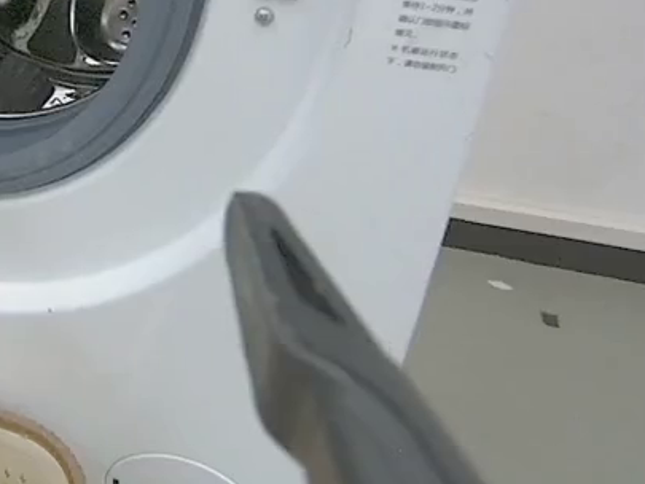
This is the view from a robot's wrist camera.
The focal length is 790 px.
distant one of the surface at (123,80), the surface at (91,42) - the surface at (91,42)
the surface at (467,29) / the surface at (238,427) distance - 29 cm
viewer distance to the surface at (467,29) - 36 cm
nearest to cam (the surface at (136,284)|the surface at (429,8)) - the surface at (429,8)
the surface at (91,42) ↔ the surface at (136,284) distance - 41 cm
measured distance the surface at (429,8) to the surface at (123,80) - 15 cm
